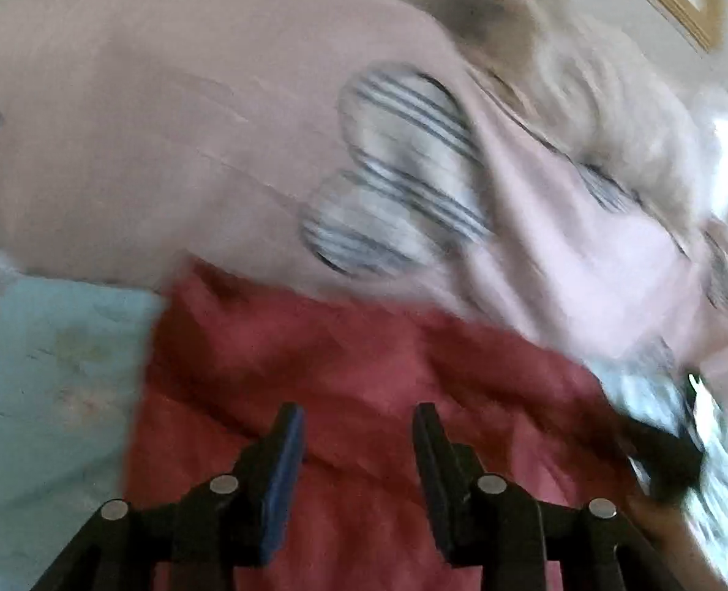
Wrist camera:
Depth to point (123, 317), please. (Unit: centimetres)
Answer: Roughly 32.3 cm.
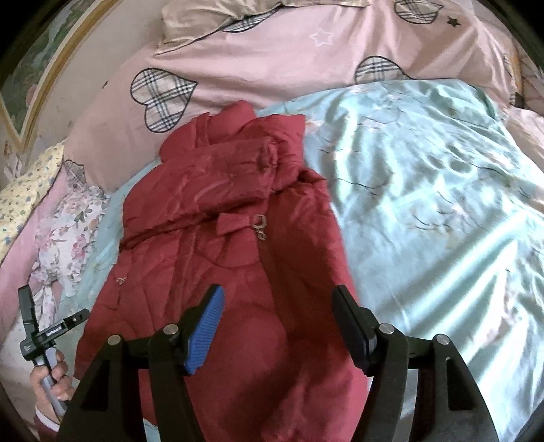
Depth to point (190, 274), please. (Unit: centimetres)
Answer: Roughly 26.8 cm.
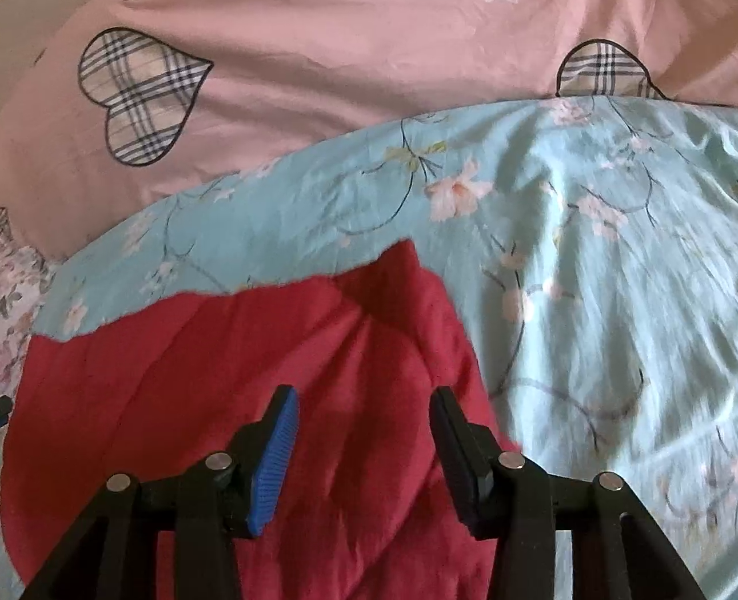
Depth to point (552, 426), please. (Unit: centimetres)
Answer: Roughly 18.2 cm.
